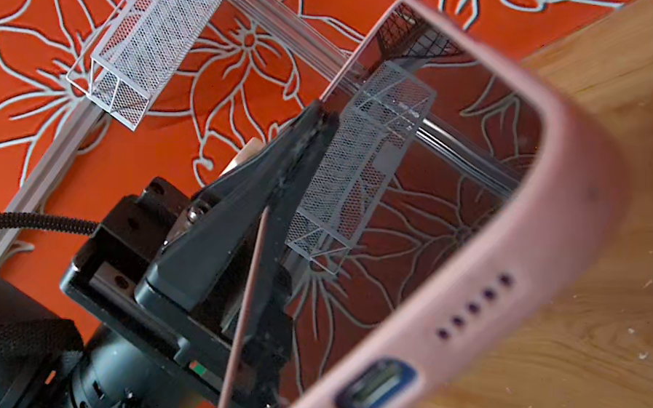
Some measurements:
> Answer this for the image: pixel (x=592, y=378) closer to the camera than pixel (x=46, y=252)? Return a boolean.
true
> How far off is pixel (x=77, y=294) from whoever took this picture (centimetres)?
around 17 centimetres
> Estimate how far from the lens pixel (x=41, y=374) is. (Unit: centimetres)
around 22 centimetres
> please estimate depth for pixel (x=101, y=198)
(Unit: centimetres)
around 66 centimetres
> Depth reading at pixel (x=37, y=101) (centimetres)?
around 63 centimetres
